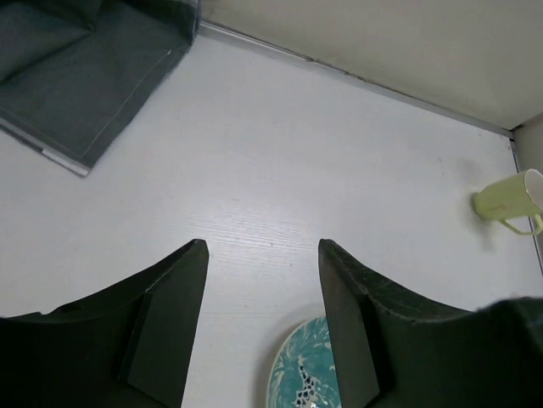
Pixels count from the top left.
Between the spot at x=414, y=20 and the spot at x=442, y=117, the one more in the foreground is the spot at x=414, y=20.
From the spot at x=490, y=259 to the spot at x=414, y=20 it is 0.477m.
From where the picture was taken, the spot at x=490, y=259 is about 0.663m away.
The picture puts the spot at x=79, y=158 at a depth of 0.401m.
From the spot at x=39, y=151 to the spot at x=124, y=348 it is 0.415m.
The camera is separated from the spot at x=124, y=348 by 0.069m.
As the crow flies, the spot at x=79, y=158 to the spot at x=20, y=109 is 0.084m.
